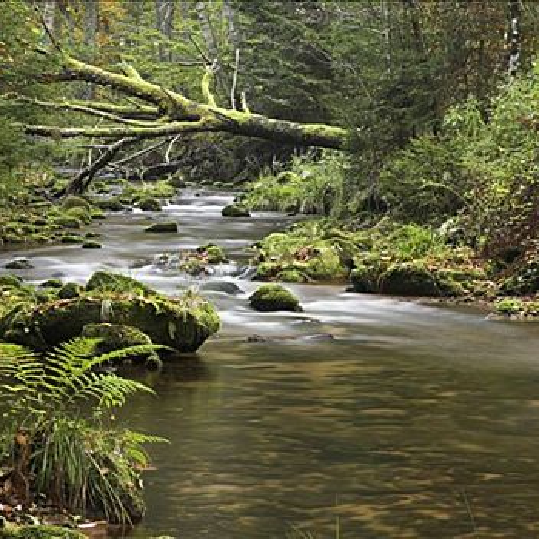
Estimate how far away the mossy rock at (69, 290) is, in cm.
1131.2
